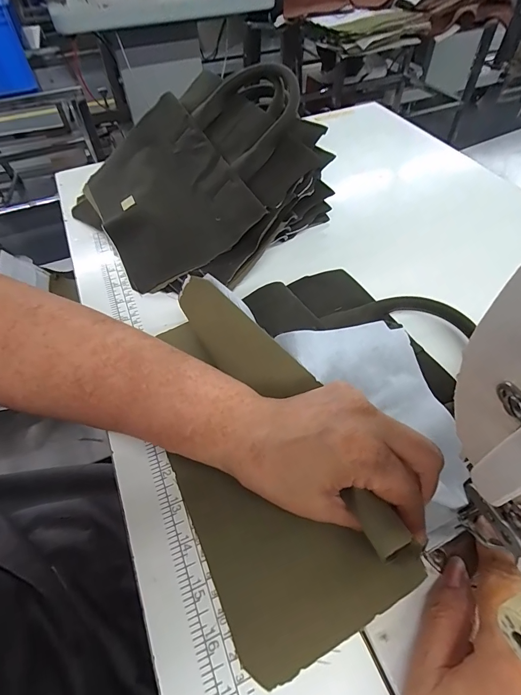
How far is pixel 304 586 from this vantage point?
0.216 meters

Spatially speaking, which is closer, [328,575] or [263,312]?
[328,575]

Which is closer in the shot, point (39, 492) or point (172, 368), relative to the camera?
point (172, 368)

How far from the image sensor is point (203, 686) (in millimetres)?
189

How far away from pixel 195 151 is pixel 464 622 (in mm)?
474

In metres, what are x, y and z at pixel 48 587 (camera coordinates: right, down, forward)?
(-0.187, 0.213, 0.328)

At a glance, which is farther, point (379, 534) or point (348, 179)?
point (348, 179)

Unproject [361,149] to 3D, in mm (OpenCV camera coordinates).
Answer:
(142, -277, 520)

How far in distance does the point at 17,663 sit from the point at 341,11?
6.699ft

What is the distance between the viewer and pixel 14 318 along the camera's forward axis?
23.8cm

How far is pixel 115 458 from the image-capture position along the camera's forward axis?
0.267 meters

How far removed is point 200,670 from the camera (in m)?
0.192

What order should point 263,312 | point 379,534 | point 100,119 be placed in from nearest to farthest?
point 379,534 → point 263,312 → point 100,119

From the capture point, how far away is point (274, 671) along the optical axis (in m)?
0.192

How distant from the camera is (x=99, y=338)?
0.785ft

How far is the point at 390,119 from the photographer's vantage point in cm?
58.9

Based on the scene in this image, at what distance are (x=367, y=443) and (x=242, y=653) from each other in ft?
0.428

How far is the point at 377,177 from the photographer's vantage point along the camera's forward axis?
491 mm

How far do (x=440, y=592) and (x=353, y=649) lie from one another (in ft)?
0.183

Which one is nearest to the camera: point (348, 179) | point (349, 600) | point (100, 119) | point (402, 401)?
point (349, 600)

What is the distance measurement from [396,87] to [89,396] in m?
2.747

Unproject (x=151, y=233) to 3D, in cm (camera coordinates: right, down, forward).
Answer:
(-11.7, -12.3, 40.0)

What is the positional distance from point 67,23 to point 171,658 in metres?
1.800
